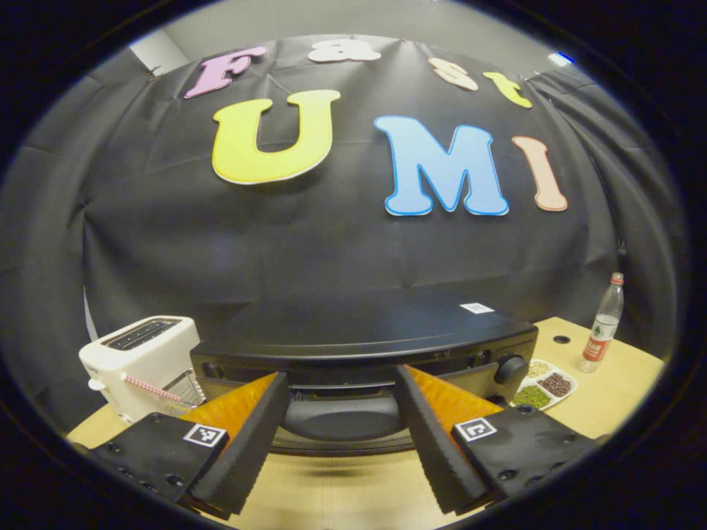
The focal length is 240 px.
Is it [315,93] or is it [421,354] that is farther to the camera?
[315,93]

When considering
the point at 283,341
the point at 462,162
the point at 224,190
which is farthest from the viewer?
the point at 462,162

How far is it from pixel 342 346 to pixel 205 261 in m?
0.43

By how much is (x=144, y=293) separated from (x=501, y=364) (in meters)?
0.74

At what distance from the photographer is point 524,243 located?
538 millimetres

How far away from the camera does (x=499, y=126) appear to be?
540 mm

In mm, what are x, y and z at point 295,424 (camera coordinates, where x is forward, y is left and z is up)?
(110, 33, -111)

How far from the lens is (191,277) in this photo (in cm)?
45.1

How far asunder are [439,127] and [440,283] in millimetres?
478

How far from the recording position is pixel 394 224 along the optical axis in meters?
0.50

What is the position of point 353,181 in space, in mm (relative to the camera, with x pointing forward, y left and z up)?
(487, -2, 208)

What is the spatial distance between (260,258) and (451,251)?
0.43 meters

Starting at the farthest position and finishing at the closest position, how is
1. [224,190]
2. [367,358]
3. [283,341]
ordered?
[224,190] → [283,341] → [367,358]

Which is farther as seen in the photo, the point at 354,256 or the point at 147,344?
the point at 354,256

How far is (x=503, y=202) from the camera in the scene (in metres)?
0.53

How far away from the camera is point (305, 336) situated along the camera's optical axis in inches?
8.22

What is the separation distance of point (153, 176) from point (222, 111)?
28.6cm

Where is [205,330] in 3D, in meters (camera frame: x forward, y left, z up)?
(0.469, 0.355, -0.179)

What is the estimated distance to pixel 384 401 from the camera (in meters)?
0.13

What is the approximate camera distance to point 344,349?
0.18 metres

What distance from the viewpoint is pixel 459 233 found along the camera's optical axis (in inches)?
20.39

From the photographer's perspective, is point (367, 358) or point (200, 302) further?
point (200, 302)

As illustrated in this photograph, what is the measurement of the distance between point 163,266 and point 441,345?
1.961 feet
